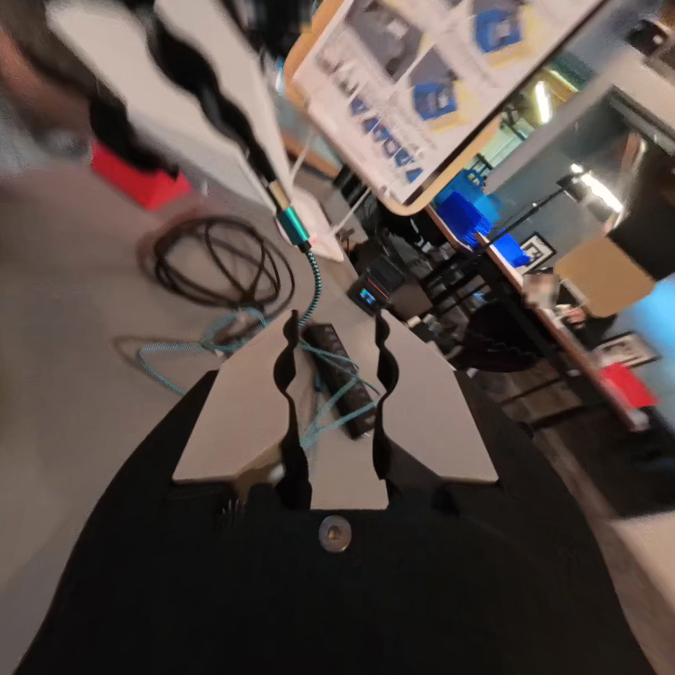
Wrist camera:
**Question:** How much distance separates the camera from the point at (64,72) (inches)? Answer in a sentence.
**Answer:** From the viewpoint of this photo, the point at (64,72) is 4.1 in away.

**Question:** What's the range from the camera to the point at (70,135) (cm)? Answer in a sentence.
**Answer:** The camera sees the point at (70,135) at a depth of 16.4 cm.

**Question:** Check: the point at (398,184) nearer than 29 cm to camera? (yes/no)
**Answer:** No.

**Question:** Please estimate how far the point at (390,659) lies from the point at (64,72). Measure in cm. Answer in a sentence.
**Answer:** Between the point at (390,659) and the point at (64,72), the distance is 18.8 cm.

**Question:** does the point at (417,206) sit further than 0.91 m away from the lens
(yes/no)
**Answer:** No.

